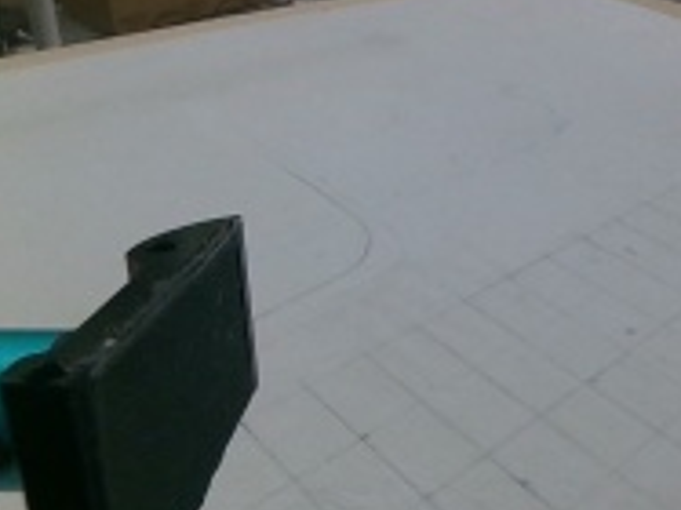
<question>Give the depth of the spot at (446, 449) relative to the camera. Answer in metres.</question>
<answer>0.195 metres</answer>
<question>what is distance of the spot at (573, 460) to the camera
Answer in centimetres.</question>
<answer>19.0 centimetres</answer>
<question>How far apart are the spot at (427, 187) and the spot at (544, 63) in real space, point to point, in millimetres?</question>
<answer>160 millimetres</answer>
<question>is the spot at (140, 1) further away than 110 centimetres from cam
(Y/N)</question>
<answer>Y</answer>
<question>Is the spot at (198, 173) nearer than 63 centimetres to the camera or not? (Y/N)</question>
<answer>Y</answer>
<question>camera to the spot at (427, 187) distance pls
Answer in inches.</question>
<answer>11.9 inches</answer>
